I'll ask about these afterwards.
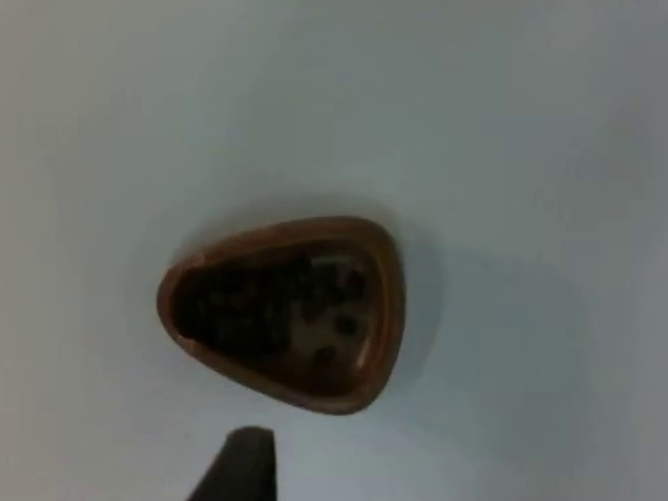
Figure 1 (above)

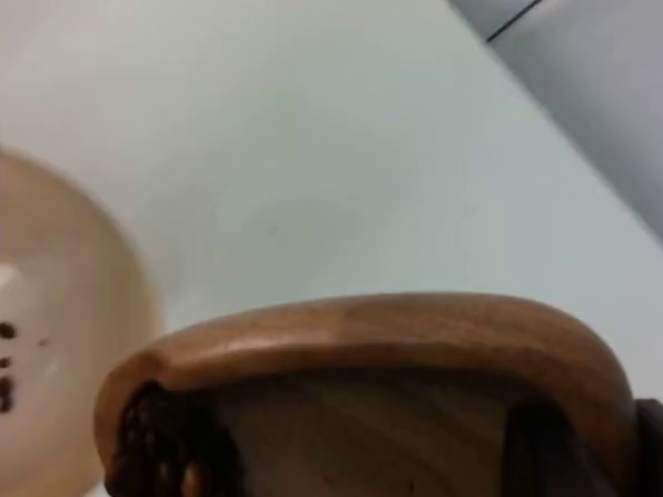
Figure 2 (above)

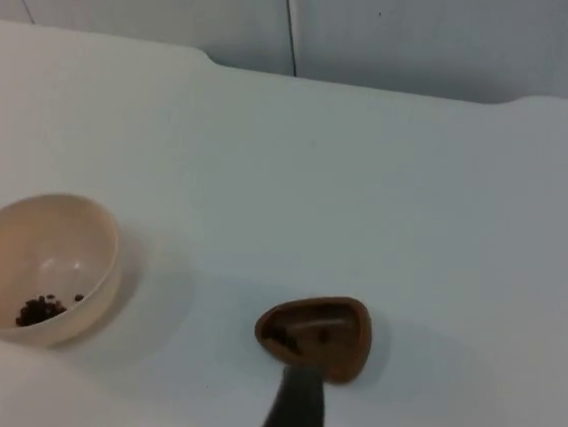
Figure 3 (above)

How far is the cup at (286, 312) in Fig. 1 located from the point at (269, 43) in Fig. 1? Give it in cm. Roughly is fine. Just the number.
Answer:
11
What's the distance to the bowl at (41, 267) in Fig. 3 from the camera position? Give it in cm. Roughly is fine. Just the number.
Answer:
58
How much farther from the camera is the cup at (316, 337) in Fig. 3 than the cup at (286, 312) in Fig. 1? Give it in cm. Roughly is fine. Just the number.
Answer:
19
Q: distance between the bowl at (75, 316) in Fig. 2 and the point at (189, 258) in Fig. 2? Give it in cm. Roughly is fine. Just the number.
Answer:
7
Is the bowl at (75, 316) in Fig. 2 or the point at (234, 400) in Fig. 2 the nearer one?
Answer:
point at (234, 400) in Fig. 2
